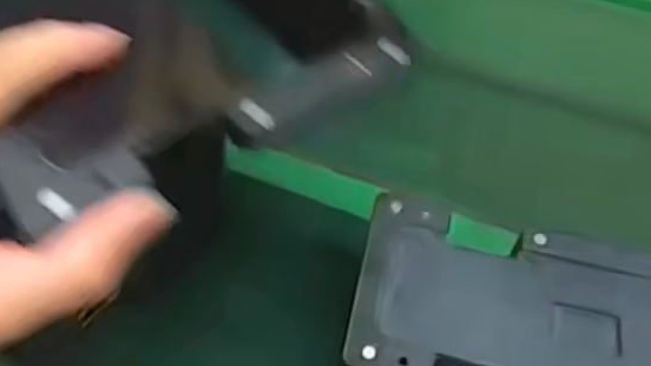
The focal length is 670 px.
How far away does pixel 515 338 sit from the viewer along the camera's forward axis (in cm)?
36.3

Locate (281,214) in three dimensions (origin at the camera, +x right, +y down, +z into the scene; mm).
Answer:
(-37, 25, 528)

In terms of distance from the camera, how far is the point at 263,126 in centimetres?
24.7

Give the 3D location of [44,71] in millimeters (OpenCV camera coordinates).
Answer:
(-91, -36, 206)

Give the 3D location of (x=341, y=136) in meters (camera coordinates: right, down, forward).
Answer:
(0.011, -0.040, 0.574)

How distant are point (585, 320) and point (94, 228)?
0.912 ft

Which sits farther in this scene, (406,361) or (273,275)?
(273,275)

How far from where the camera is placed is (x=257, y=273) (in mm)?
523

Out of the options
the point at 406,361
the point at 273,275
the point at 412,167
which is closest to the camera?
the point at 406,361

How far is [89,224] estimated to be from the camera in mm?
203

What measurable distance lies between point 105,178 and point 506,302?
245 mm

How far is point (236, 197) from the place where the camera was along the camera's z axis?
0.519 meters

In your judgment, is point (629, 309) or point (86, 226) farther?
point (629, 309)

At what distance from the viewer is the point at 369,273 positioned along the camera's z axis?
372 mm

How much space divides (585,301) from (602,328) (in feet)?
0.053

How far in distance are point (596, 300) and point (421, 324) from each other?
0.327 feet

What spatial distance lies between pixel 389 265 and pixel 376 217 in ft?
0.101

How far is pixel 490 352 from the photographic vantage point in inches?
13.97

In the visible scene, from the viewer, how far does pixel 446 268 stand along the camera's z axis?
0.384m

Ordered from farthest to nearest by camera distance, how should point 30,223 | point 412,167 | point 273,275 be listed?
point 412,167 → point 273,275 → point 30,223

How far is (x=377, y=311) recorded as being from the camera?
1.176 ft

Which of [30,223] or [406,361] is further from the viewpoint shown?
[406,361]

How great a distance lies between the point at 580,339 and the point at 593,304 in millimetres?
25
